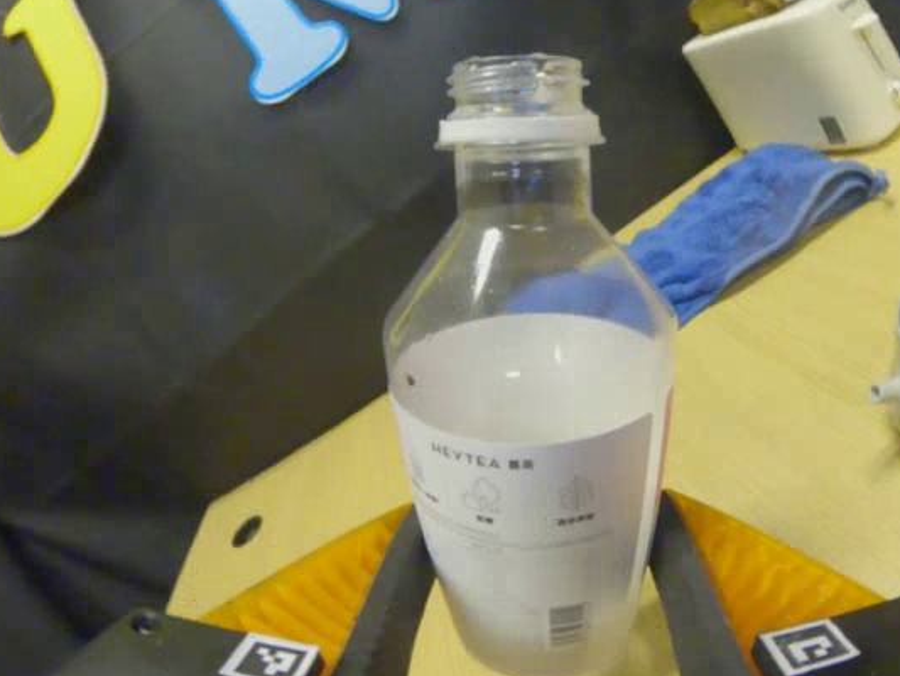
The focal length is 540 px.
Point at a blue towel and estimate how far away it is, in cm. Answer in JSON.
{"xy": [786, 190], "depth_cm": 40.2}
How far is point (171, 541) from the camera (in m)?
0.645
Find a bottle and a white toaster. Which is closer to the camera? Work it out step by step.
Bottle: pixel (531, 325), depth ≈ 9.3 cm
White toaster: pixel (801, 71), depth ≈ 41.4 cm
Comparison: 9.3 < 41.4
Answer: bottle
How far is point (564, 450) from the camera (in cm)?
9.0
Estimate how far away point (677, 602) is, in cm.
9.1
